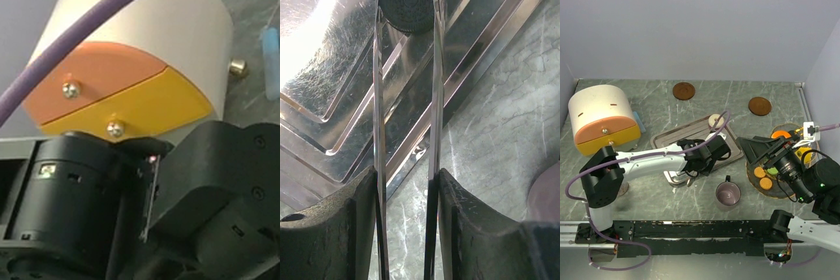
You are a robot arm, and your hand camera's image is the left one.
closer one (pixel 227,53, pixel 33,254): Pixel 33,254.
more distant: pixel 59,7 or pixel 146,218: Pixel 59,7.
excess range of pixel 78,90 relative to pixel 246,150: 0.389m.
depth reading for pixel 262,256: 0.250m.
